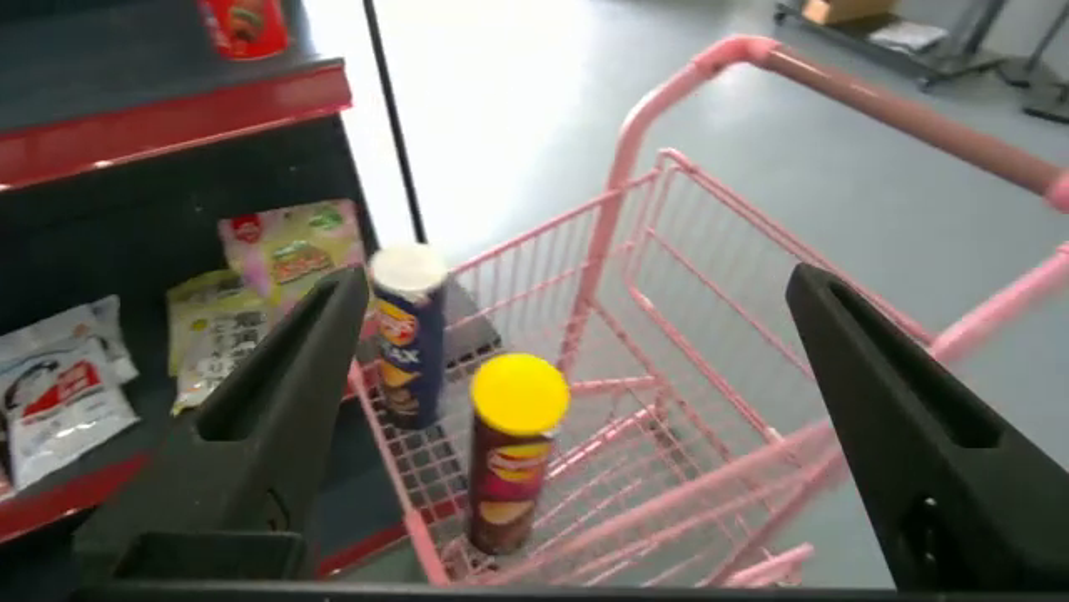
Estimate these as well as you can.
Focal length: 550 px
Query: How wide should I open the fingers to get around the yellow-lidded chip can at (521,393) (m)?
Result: 0.058 m
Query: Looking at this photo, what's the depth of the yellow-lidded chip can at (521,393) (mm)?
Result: 393 mm
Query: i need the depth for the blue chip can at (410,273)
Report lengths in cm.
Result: 48.3 cm
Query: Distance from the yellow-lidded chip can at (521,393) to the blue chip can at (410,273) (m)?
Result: 0.163 m
